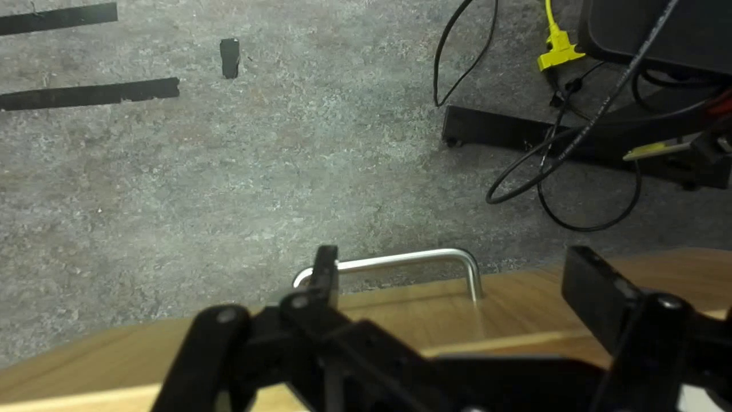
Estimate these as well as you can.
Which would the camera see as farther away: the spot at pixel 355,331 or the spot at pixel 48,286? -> The spot at pixel 48,286.
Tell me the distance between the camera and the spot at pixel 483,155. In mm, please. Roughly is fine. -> Around 1017 mm.
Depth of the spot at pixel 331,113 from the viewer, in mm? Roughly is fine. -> Around 1050 mm.
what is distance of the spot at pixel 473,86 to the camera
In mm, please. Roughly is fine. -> Around 1029 mm.
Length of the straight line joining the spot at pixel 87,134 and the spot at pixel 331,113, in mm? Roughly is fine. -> Around 644 mm.
